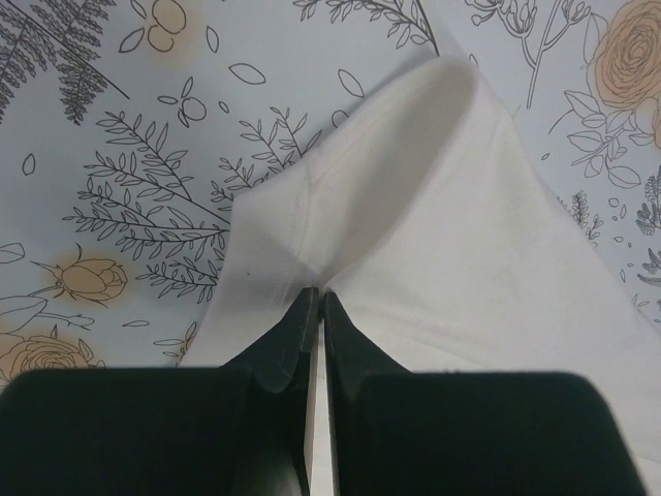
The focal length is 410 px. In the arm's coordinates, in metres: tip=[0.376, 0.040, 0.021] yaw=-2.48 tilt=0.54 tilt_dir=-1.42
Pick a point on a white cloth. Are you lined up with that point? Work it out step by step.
White cloth: pixel (418, 214)
Where the gripper would land: (310, 285)
Error right in the image ≈ 0.042 m
Error up in the image ≈ 0.028 m
Image right, in the arm's axes = (cos(yaw), sin(yaw)) = (cos(-2.48), sin(-2.48)) = (-0.789, -0.614)
Image up, in the arm's axes = (-sin(yaw), cos(yaw)) = (0.614, -0.789)
Move = error right × image right + error up × image up = 0.042 × (-0.789, -0.614) + 0.028 × (0.614, -0.789) = (-0.016, -0.048) m
New position = tip + move = (0.376, 0.040) + (-0.016, -0.048) = (0.360, -0.008) m
Distance to move = √((-0.016)² + (-0.048)²) = 0.051 m
Lined up (within 0.02 m)? 0.051 ≥ 0.02, so no
